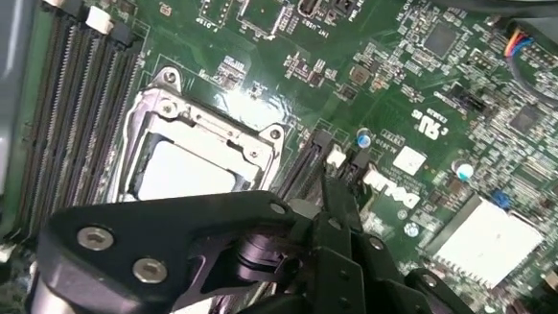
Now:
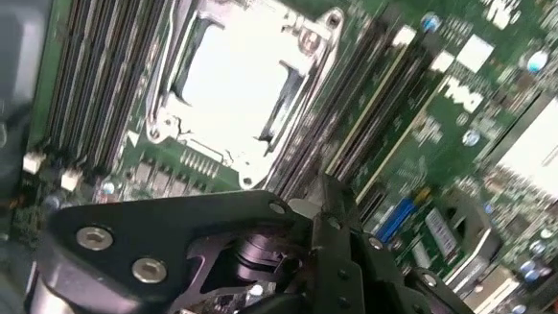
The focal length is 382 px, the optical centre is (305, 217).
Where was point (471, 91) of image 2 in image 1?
[408, 191]
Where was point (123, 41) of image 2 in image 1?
[83, 149]
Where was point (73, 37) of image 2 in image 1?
[36, 147]
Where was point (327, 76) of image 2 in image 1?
[273, 178]
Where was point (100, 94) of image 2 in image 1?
[64, 191]
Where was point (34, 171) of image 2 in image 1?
[4, 260]
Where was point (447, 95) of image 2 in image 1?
[387, 194]
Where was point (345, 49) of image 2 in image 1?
[288, 156]
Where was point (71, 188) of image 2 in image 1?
hidden
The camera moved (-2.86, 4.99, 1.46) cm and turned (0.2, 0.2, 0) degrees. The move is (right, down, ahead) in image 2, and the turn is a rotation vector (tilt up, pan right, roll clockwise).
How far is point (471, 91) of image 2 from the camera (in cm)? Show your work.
Match in image 1: (408, 191)
Lens distortion: small
With the camera's turn undone = (408, 191) rotated by (-0.2, -0.2, 0) degrees = (407, 192)
Disparity in y = 192 - 91 = 101 px
Pixels from centre = 192 - 217 = -25 px
Depth = (focal length * move down - pixels from centre * move ahead) / disparity = (382 * 4.99 - (-25) * 1.46) / 101 = (1906.18 - (-36.5)) / 101 = 1942.68 / 101 = 19.2 cm
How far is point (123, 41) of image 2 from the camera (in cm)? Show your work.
Match in image 1: (83, 149)
Lens distortion: small
With the camera's turn undone = (83, 149) rotated by (-0.2, -0.2, 0) degrees = (81, 150)
Disparity in y = 150 - 41 = 109 px
Pixels from centre = 150 - 217 = -67 px
Depth = (focal length * move down - pixels from centre * move ahead) / disparity = (382 * 4.99 - (-67) * 1.46) / 109 = (1906.18 - (-97.82)) / 109 = 2004 / 109 = 18.4 cm
